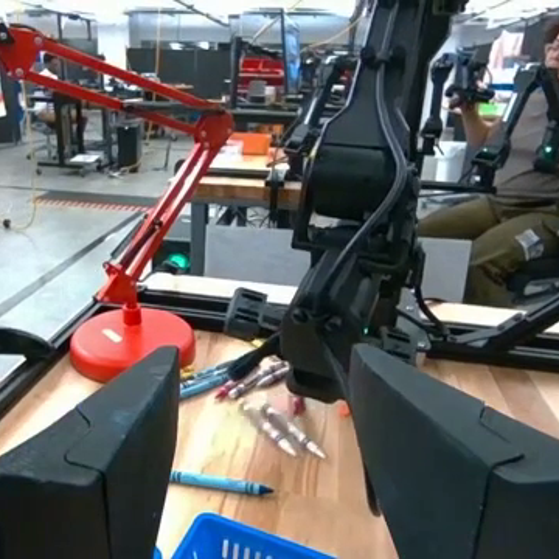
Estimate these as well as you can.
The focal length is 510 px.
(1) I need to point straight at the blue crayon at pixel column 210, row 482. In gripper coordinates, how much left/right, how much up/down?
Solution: 2.1 centimetres to the left; 23.8 centimetres down
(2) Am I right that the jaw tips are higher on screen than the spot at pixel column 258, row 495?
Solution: yes
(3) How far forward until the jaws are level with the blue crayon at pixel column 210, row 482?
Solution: 23.5 centimetres
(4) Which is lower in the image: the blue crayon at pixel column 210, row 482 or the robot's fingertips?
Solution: the blue crayon at pixel column 210, row 482
